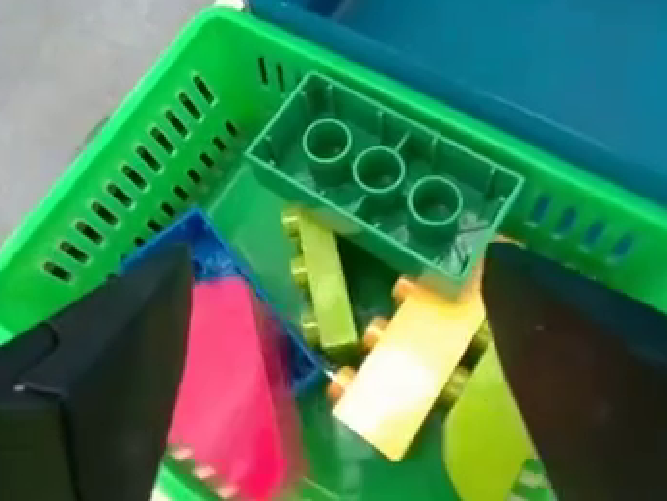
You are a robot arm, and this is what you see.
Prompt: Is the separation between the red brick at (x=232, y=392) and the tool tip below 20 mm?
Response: no

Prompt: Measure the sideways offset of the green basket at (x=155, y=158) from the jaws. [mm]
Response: left by 53 mm

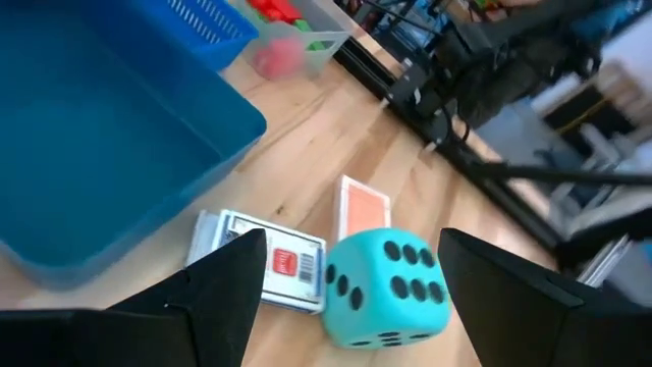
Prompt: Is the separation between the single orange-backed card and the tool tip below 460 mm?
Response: yes

